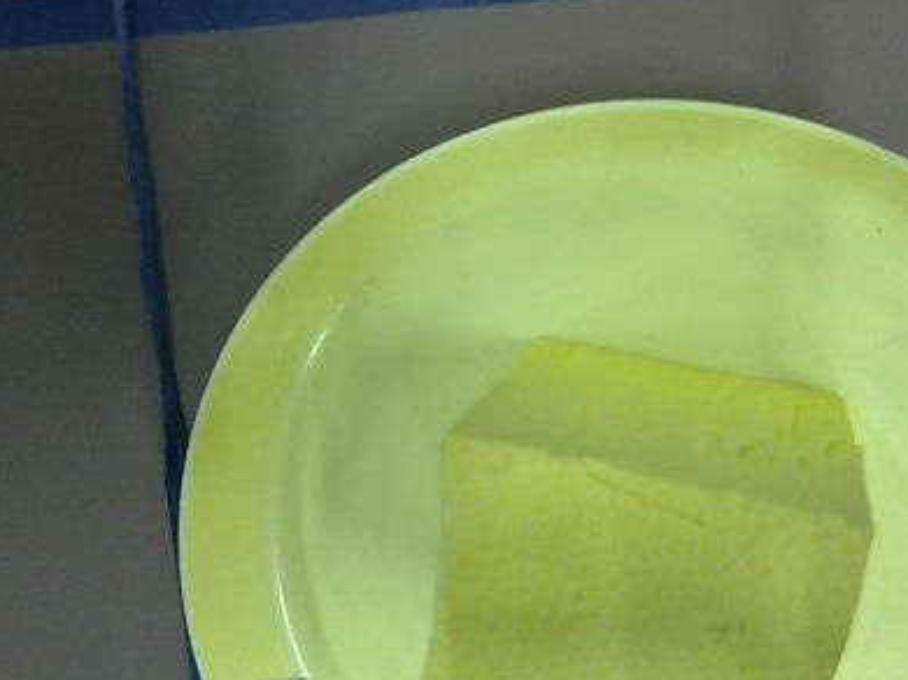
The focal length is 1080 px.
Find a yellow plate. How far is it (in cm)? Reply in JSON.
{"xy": [739, 194], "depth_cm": 19.7}
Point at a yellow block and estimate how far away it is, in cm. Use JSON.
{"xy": [643, 615], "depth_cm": 18.2}
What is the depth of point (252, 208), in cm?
22.8
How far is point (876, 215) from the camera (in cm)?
19.2
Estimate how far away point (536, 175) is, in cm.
20.2
